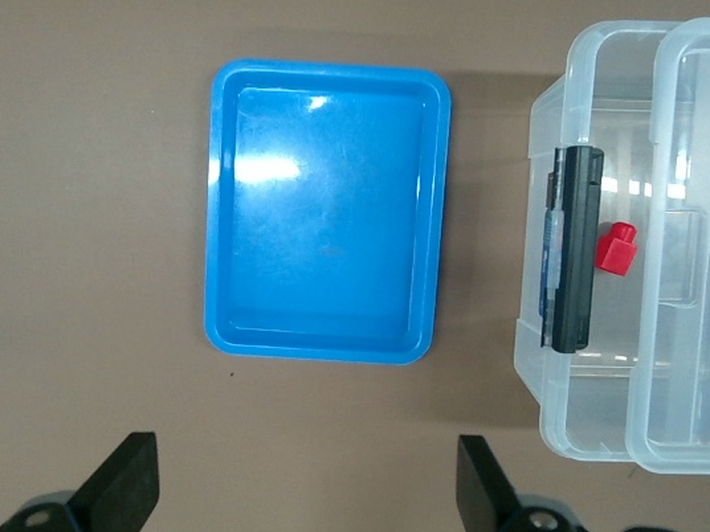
**Question:** ok so the spot at (474, 167) and the handle at (579, 250), which one is further away from the camera in this shot
**Answer:** The spot at (474, 167).

**Question:** Say the depth of the spot at (245, 262).
**Answer:** 60.6 cm.

**Question:** what depth is the spot at (106, 125) at
**Answer:** 58.5 cm.

